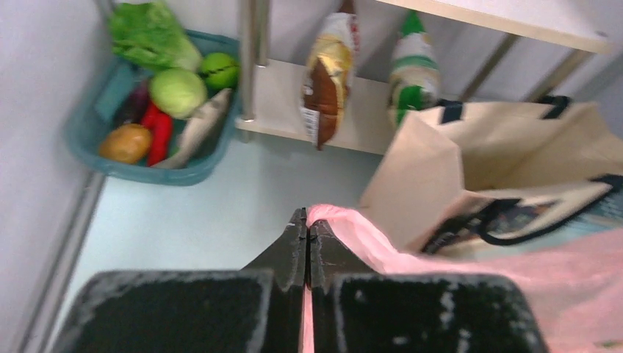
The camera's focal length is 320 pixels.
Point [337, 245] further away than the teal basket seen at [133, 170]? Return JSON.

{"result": false}

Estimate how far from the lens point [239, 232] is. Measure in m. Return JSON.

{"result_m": 0.539}

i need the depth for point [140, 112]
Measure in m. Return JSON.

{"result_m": 0.599}

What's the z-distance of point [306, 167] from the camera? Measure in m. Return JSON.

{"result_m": 0.635}

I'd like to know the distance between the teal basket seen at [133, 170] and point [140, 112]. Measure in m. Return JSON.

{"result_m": 0.170}

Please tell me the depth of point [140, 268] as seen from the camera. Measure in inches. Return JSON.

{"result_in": 19.0}

